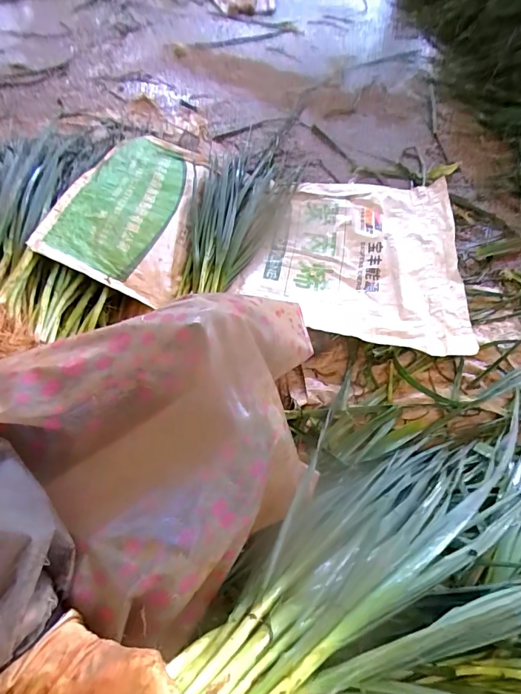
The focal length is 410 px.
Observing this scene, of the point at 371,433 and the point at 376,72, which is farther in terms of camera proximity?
the point at 376,72

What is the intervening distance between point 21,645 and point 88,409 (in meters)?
0.164

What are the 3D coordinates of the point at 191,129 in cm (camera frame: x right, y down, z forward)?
(-21.7, -68.0, 129.3)

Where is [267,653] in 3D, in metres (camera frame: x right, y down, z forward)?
(0.005, 0.240, 0.323)

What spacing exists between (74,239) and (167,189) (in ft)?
0.912

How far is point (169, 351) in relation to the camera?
36.0 cm

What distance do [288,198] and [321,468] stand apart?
73.5 cm

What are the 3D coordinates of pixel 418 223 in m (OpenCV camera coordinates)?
(0.394, -0.307, 1.031)

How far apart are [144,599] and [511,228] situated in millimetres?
1164

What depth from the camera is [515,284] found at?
965 mm

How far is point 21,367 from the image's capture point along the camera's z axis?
0.380 metres

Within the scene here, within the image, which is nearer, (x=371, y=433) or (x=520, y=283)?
(x=371, y=433)

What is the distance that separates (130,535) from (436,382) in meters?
0.667

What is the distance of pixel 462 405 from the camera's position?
76.5cm

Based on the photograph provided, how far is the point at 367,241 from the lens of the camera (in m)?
0.983

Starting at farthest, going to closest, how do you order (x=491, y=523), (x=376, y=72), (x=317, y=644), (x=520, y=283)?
(x=376, y=72)
(x=520, y=283)
(x=491, y=523)
(x=317, y=644)

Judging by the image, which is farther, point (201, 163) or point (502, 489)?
point (201, 163)

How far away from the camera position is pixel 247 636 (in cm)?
34.0

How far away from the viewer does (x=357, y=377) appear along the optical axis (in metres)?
0.808

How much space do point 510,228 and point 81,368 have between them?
1.119 meters

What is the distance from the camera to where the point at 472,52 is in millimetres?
1528

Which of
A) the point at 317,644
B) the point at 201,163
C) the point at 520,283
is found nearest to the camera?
the point at 317,644

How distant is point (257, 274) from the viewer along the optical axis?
0.934 meters
